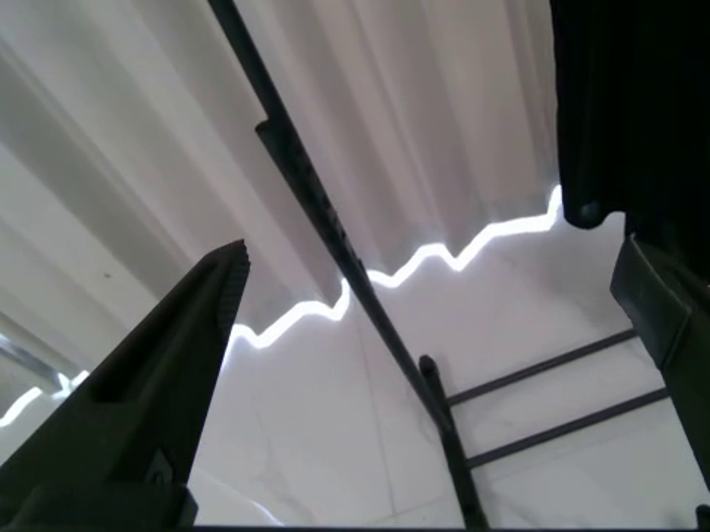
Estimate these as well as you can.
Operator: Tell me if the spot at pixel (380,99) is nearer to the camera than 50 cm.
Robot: No
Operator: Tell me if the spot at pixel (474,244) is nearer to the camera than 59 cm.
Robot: No
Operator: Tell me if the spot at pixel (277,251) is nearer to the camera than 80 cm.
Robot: No
